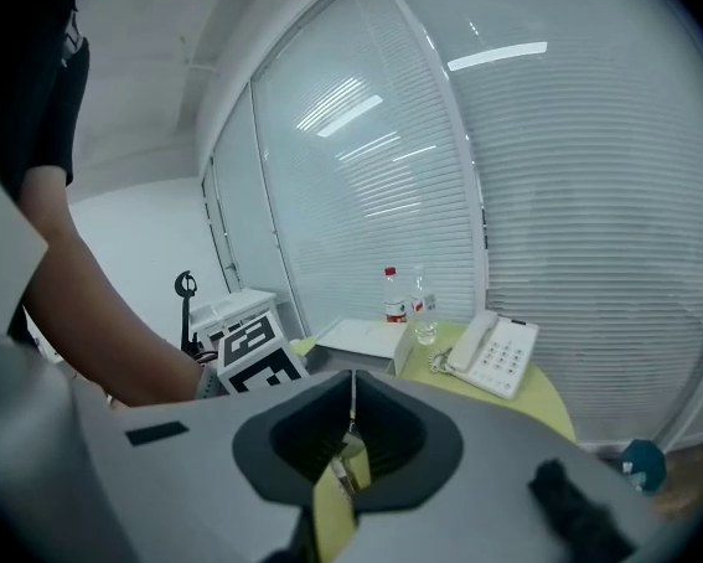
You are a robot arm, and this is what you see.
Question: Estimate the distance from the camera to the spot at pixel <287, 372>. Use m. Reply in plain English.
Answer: Around 0.15 m.

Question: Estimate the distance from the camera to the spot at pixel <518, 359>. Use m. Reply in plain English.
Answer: Around 0.31 m.

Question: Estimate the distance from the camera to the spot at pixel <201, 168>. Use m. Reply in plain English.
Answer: Around 1.98 m.

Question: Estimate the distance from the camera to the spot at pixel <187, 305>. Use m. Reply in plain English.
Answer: Around 1.03 m.

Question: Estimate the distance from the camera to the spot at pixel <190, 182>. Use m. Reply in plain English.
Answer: Around 2.11 m.

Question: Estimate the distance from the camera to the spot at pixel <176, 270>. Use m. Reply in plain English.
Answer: Around 2.14 m.

